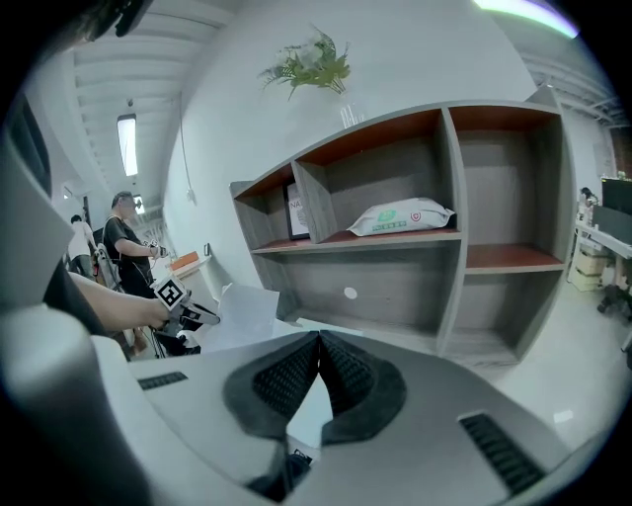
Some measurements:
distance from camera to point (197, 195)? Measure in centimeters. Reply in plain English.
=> 101.2 cm or so.
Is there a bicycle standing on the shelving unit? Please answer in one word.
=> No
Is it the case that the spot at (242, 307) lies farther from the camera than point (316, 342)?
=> yep
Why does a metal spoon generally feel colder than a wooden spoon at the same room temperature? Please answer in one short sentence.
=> Metal conducts heat away from the hand faster than wood does.
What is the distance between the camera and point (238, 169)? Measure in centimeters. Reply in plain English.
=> Point (238, 169) sits about 61.8 cm away.
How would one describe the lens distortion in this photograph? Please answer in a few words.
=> Strong wide-angle, fisheye-like distortion
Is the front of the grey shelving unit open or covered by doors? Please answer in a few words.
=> Open, without doors
